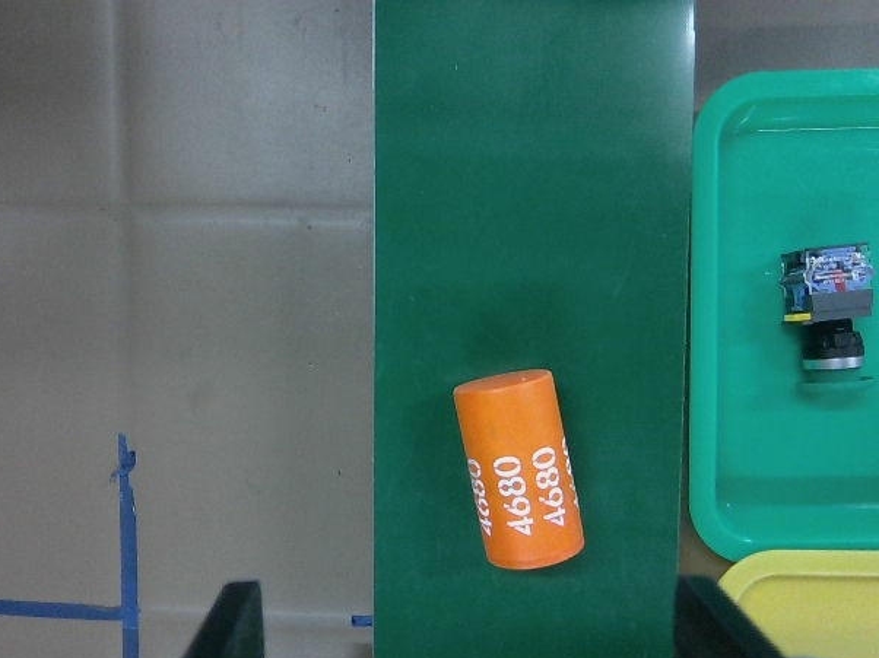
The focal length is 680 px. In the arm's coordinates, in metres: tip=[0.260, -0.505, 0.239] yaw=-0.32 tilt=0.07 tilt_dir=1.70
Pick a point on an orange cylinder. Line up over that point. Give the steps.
Orange cylinder: pixel (507, 412)
Going straight down, the gripper lands at: (451, 460)
Offset right in the picture ~ 0.024 m
Offset up in the picture ~ 0.027 m
Picture right, in the arm's axes = (cos(yaw), sin(yaw)) = (cos(-0.32), sin(-0.32)) = (0.949, -0.315)
Picture up, in the arm's axes = (-sin(yaw), cos(yaw)) = (0.315, 0.949)
Move = offset right * picture right + offset up * picture up = 0.024 * (0.949, -0.315) + 0.027 * (0.315, 0.949) = (0.031, 0.018) m
Goal = tip + move = (0.260, -0.505) + (0.031, 0.018) = (0.291, -0.487) m
Distance to move = sqrt(0.031**2 + 0.018**2) = 0.036 m
Already lined up (within 0.02 m)? 0.036 >= 0.02, so no
